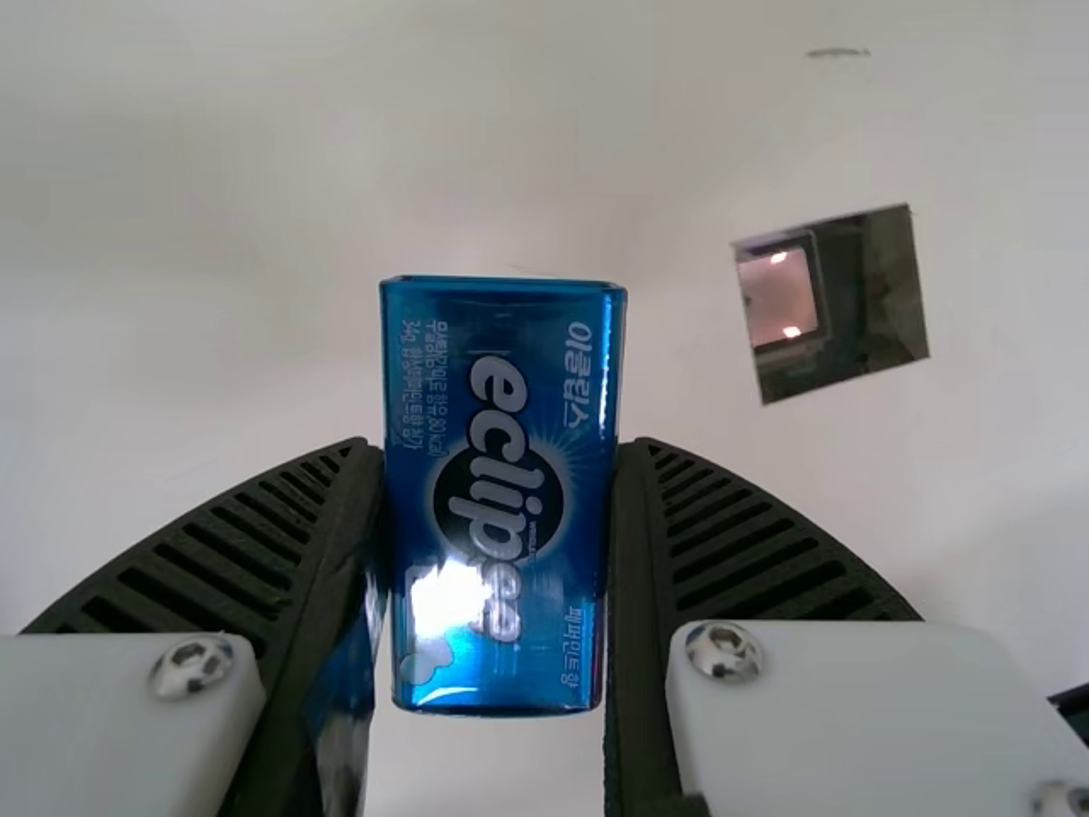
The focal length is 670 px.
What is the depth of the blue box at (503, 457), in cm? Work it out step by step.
True size ≈ 7.4 cm
Opposite edges: (503, 279), (503, 714)
Apparent size = 714 - 279 = 435 px
Depth = focal length · true size / apparent size = 670 · 7.4 / 435 = 11.4 cm
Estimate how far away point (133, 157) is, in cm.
20.0
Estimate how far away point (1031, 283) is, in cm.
25.0
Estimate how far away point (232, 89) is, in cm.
20.1
